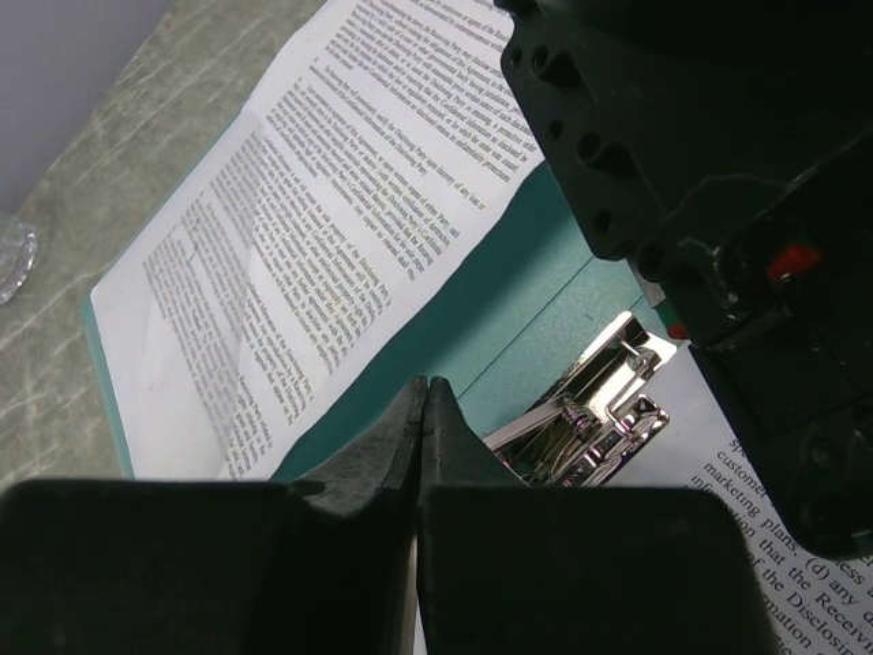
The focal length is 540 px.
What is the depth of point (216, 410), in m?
0.231
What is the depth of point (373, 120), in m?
0.243
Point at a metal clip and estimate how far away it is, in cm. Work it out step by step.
Position in the image: (592, 422)
Opposite edges: (562, 375), (632, 453)
Apparent span = √((632 - 562)² + (453 - 375)²) = 105 px
Actual span ≈ 3.0 cm
Depth = focal length · actual span / apparent span = 540 · 3.0 / 105 = 15.4 cm
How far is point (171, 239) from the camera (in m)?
0.296
